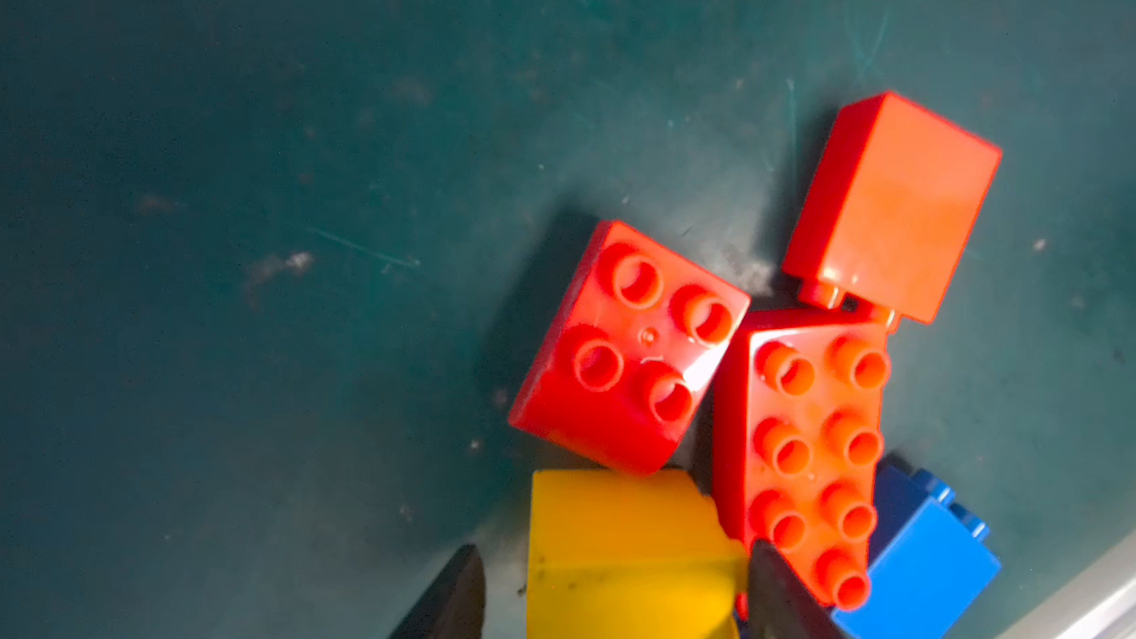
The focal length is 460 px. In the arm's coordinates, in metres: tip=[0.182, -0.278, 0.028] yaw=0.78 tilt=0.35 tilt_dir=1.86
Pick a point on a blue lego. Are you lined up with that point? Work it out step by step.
Blue lego: at (933, 565)
Spot straight below the gripper: (616, 531)
Gap right in the picture: about 0.083 m
Gap up in the picture: about -0.023 m
Picture right, in the arm's axes = (cos(yaw), sin(yaw)) = (cos(0.78), sin(0.78)) = (0.711, 0.703)
Picture up, in the arm's axes = (-sin(yaw), cos(yaw)) = (-0.703, 0.711)
Move = gap right * picture right + gap up * picture up = 0.083 * (0.711, 0.703) + (-0.023) * (-0.703, 0.711) = (0.075, 0.042) m
Goal = tip + move = (0.182, -0.278) + (0.075, 0.042) = (0.257, -0.236) m
Distance to move = sqrt(0.075^2 + 0.042^2) = 0.086 m
Lined up (within 0.02 m)? 0.086 >= 0.02, so no
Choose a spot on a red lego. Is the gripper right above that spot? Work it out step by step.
Red lego: at (637, 339)
Spot straight below the gripper: (616, 531)
Gap right in the picture: about 0.004 m
Gap up in the picture: about 0.038 m
Picture right, in the arm's axes = (cos(yaw), sin(yaw)) = (cos(0.78), sin(0.78)) = (0.711, 0.703)
Picture up, in the arm's axes = (-sin(yaw), cos(yaw)) = (-0.703, 0.711)
Move = gap right * picture right + gap up * picture up = 0.004 * (0.711, 0.703) + 0.038 * (-0.703, 0.711) = (-0.024, 0.030) m
Goal = tip + move = (0.182, -0.278) + (-0.024, 0.030) = (0.158, -0.248) m
Distance to move = sqrt((-0.024)^2 + 0.030^2) = 0.038 m
Lined up (within 0.02 m)? 0.038 >= 0.02, so no
